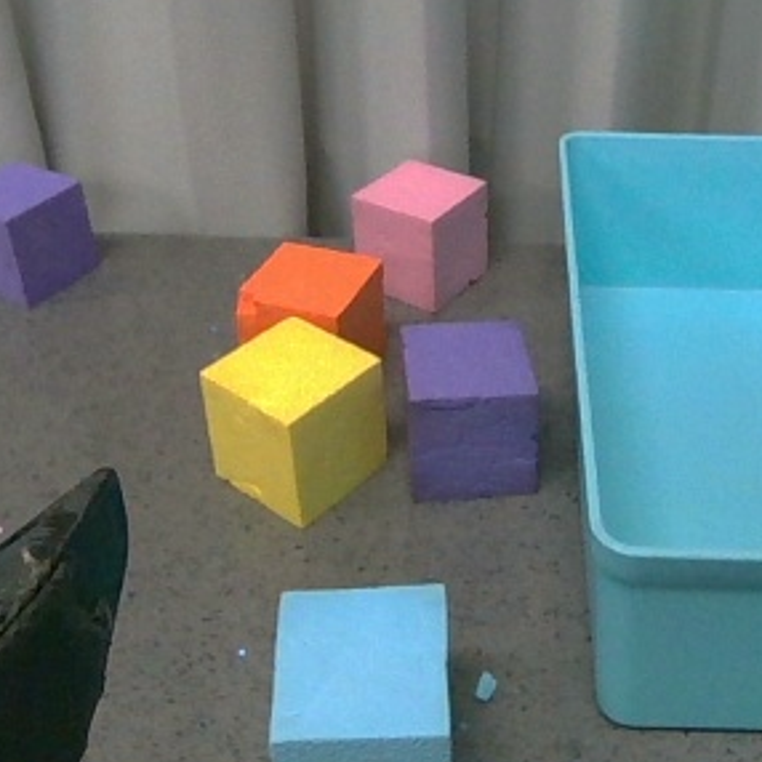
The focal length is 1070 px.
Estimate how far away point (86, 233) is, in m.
0.662
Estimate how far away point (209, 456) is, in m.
0.519
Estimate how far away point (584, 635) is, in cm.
42.6
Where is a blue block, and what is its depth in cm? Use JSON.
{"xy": [361, 720], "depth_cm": 33.2}
